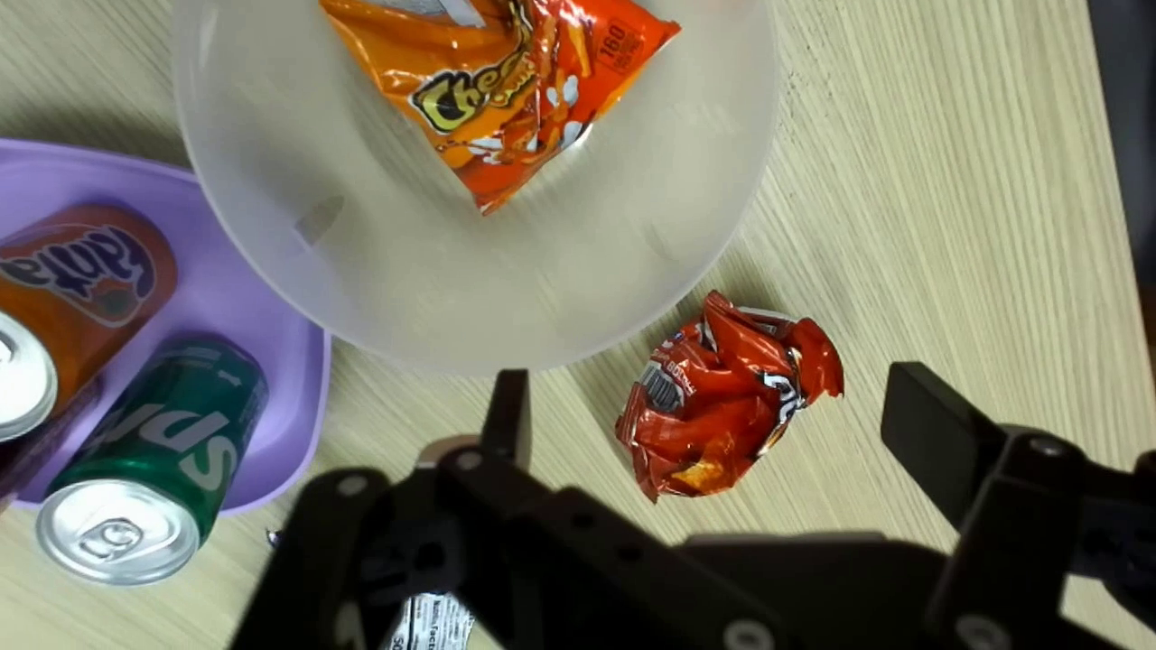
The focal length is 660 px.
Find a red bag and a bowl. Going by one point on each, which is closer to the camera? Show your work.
Red bag: pixel (722, 410), depth: about 33.7 cm
Bowl: pixel (415, 285), depth: about 28.6 cm
Compare the depths: 28.6 < 33.7
Answer: bowl
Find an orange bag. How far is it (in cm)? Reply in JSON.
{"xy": [509, 103], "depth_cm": 25.5}
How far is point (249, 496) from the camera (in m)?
0.351
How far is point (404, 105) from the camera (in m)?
0.255
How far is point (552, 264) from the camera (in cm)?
31.4
